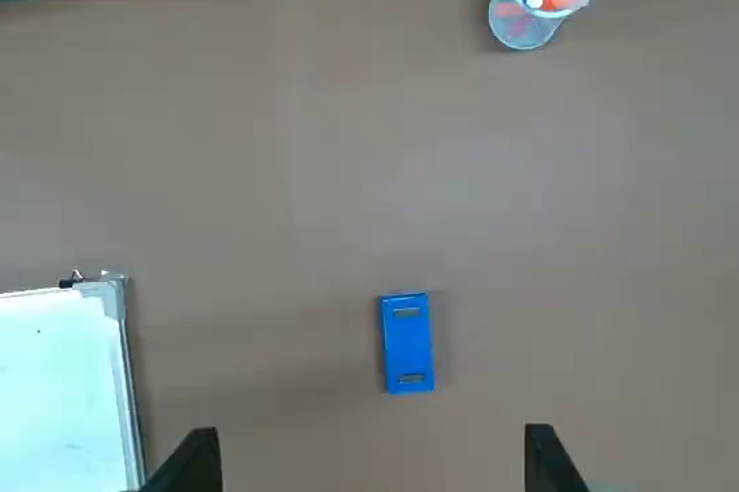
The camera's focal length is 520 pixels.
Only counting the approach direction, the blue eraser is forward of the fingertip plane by 40 cm.
